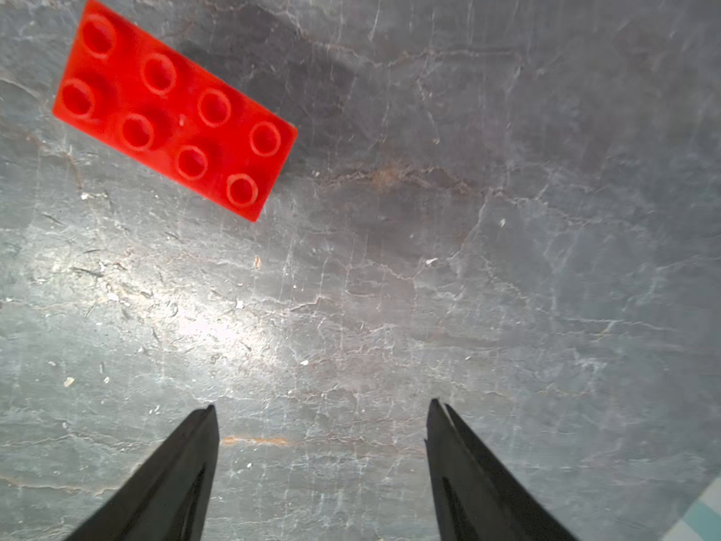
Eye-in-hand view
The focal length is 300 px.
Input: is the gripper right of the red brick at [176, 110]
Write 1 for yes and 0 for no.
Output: 1
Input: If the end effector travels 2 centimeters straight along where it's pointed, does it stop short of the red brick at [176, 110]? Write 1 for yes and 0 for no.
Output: 1
